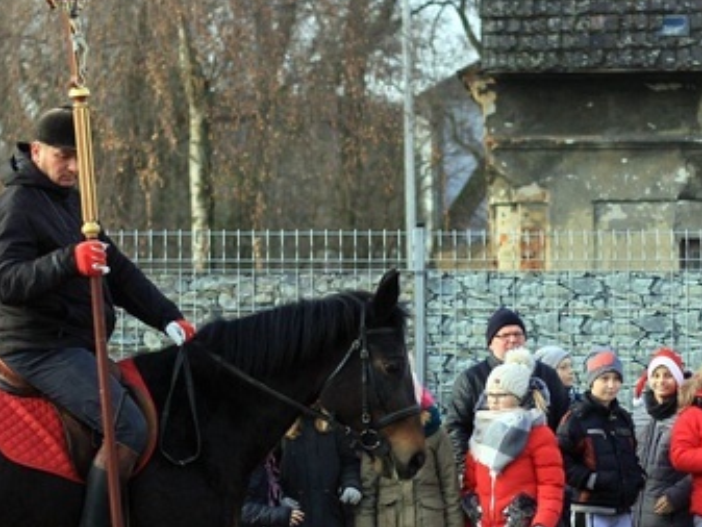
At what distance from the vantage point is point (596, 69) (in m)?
22.9

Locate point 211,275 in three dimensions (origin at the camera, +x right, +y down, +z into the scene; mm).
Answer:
(-950, 86, 13617)

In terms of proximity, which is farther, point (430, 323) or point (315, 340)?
point (430, 323)

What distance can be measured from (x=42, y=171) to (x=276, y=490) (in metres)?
3.02

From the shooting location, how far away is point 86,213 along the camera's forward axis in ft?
27.9

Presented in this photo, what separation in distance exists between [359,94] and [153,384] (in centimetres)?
1543

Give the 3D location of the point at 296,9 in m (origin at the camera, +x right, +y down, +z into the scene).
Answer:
(-0.63, -2.94, 23.35)

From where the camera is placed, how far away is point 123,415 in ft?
28.2

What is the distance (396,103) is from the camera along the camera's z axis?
28199mm

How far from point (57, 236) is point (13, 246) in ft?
0.74

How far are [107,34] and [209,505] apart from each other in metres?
13.8

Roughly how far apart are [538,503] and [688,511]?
4.98 feet

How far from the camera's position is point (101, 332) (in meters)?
8.48

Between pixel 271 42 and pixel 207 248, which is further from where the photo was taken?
pixel 271 42

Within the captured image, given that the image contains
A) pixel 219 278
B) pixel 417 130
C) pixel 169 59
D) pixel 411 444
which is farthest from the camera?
pixel 417 130

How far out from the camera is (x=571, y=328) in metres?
14.9

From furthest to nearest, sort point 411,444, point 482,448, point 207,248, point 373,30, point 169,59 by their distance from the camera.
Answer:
1. point 373,30
2. point 169,59
3. point 207,248
4. point 482,448
5. point 411,444

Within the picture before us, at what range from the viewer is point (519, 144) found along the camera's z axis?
23.5 m

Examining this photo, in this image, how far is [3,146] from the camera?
26014 millimetres

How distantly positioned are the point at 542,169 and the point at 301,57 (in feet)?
10.3

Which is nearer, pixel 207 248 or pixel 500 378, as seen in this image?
pixel 500 378

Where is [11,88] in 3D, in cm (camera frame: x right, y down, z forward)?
(-385, -198, 2284)

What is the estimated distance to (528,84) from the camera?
2358 cm
